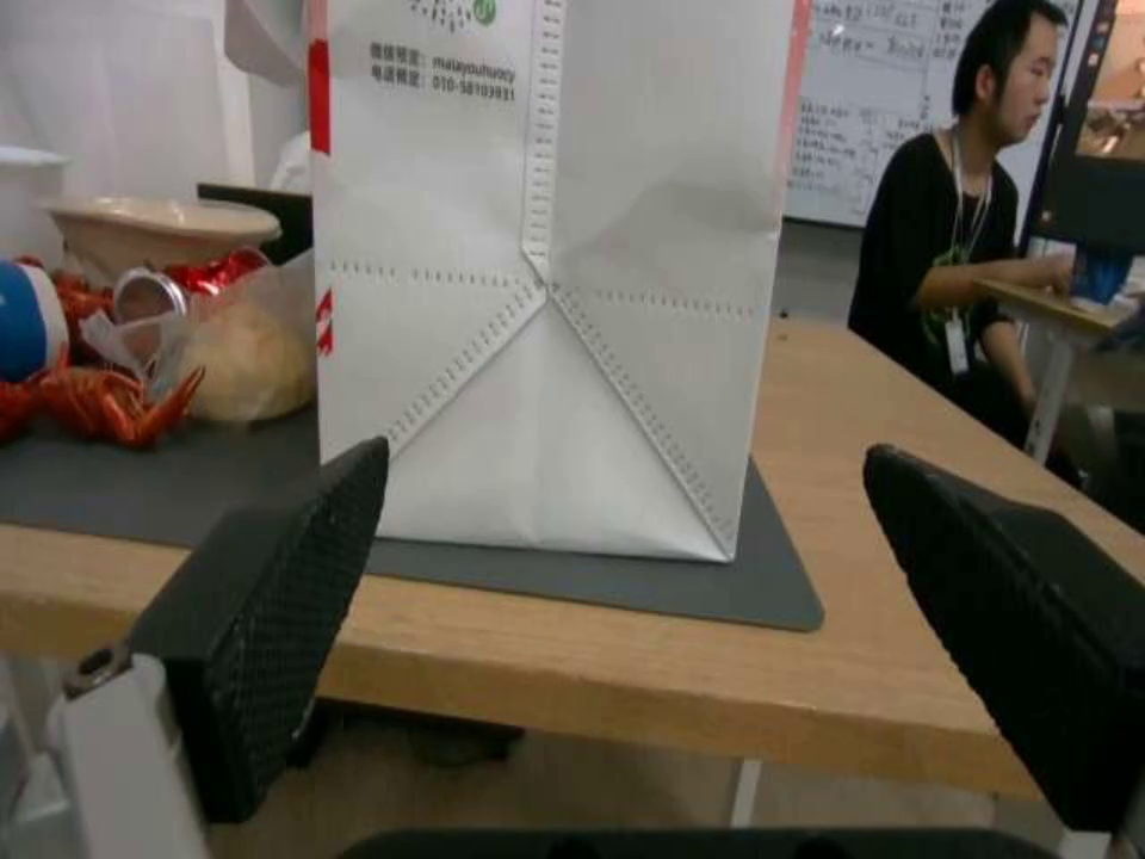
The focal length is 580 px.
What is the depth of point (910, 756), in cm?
19.4
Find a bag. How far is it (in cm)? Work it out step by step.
Pixel: (550, 177)
Endpoints: (316, 280), (773, 280)
Apparent size = 773 - 316 = 457 px
Physical size ≈ 19.0 cm
Depth = focal length × physical size / apparent size = 580 × 19.0 / 457 = 24.1 cm
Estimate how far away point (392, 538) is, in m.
0.261
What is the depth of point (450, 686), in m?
0.205
